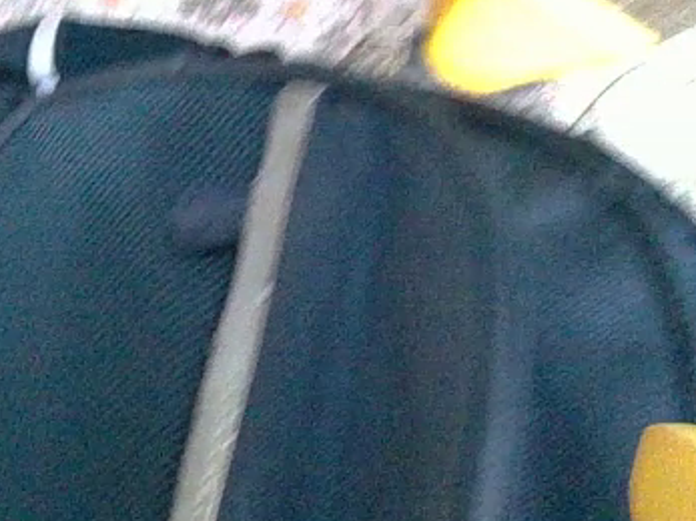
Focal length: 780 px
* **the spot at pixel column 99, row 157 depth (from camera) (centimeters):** 19.1
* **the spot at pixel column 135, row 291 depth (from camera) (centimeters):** 18.1
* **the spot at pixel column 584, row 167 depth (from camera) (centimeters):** 17.1
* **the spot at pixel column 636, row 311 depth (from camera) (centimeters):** 15.7
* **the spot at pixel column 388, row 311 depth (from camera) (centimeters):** 14.9
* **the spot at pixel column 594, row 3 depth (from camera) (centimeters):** 13.1
